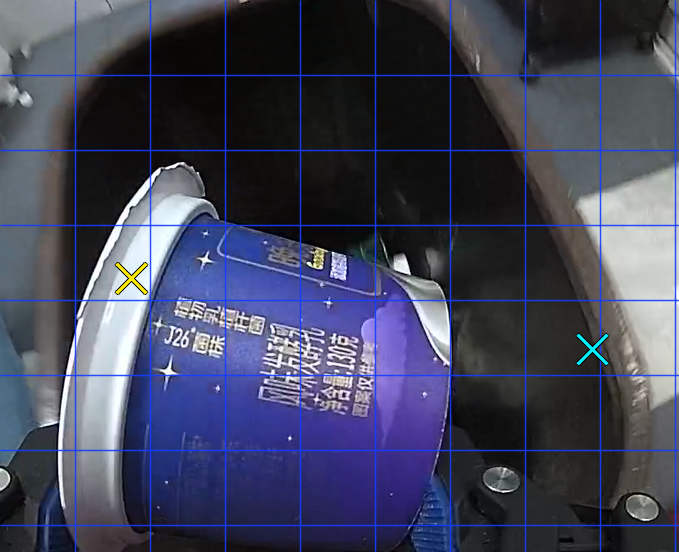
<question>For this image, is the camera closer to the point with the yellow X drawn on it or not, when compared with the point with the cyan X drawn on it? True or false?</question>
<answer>True</answer>
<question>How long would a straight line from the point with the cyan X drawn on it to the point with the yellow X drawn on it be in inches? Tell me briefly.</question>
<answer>5.9 inches or so.</answer>
